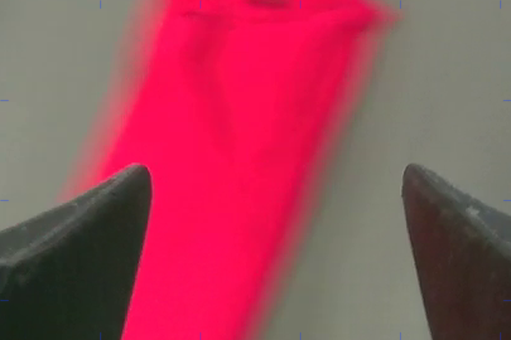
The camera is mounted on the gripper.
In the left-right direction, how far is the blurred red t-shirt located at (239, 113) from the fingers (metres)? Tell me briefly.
Should be 0.040 m to the left.

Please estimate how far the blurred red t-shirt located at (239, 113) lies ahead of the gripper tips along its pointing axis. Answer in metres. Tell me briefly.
About 0.199 m along the axis.

